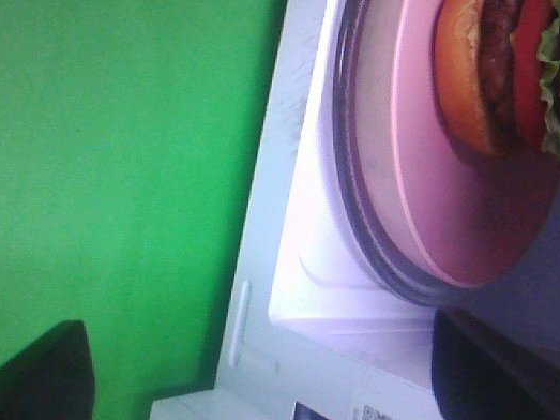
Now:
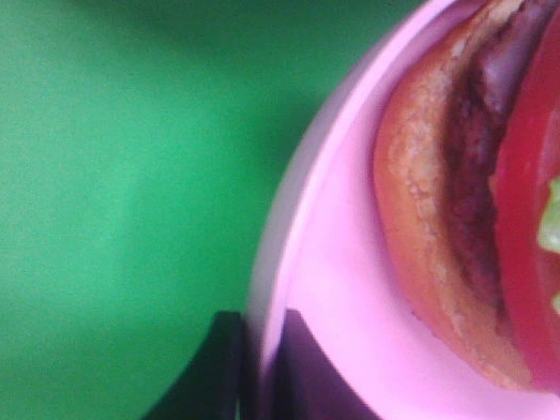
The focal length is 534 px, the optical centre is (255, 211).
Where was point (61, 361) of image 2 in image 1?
out of view
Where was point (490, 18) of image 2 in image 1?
out of view
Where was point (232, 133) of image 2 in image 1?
out of view
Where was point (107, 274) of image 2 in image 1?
out of view
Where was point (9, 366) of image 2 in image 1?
out of view
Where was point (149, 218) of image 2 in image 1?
out of view
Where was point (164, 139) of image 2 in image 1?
out of view
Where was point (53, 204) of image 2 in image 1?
out of view
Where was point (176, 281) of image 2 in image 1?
out of view
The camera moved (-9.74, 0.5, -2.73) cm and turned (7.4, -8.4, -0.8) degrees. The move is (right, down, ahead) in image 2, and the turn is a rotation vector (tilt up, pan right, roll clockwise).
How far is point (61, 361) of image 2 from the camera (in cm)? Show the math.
Same point in image 1: out of view, so can't triangulate
Estimated depth ≈ 18.6 cm
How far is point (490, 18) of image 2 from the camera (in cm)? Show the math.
Same point in image 1: out of view, so can't triangulate
Estimated depth ≈ 13.2 cm
